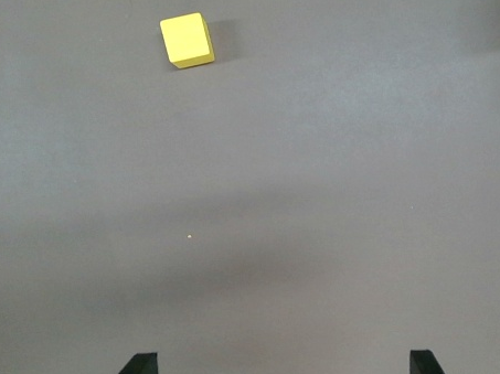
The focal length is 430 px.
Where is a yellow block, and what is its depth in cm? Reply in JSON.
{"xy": [185, 35], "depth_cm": 50.2}
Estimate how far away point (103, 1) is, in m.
0.545
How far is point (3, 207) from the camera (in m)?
0.580
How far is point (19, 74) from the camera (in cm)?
55.6
